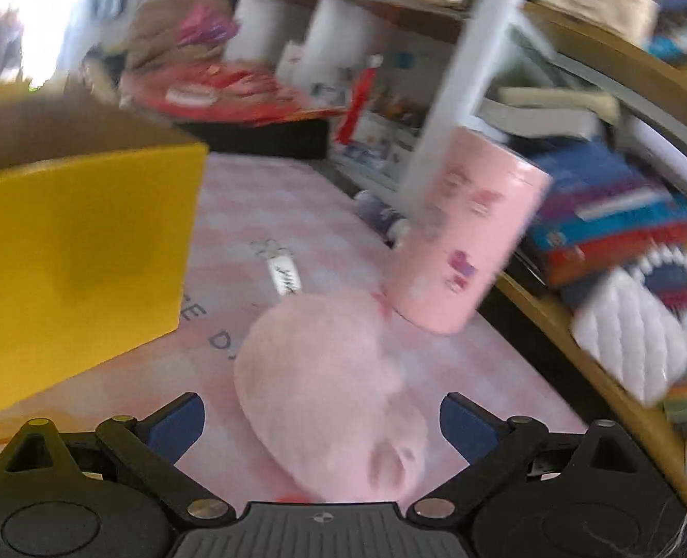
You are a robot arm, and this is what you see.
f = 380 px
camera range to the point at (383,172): 65 centimeters.
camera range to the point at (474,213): 27 centimeters.
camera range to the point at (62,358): 16 centimeters.
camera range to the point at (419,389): 26 centimeters.
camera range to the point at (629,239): 33 centimeters.
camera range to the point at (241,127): 49 centimeters.
